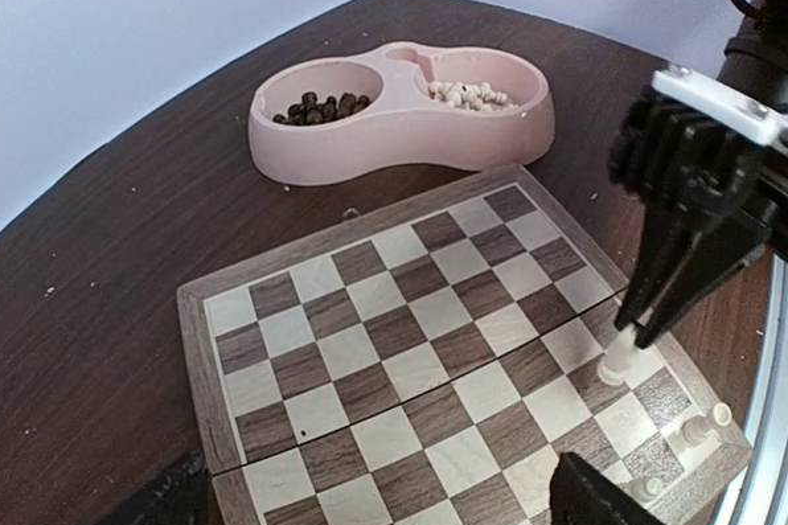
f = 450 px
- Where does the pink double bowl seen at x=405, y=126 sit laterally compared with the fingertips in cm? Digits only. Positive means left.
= -2.0
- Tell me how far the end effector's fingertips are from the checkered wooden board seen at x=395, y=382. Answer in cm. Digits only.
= 15.2
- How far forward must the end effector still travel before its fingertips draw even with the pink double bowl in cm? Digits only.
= 32.3
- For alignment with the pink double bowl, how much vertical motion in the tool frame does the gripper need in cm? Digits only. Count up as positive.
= +3.1
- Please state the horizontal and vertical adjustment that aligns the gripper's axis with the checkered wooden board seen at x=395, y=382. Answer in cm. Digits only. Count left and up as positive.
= -0.8, -8.1
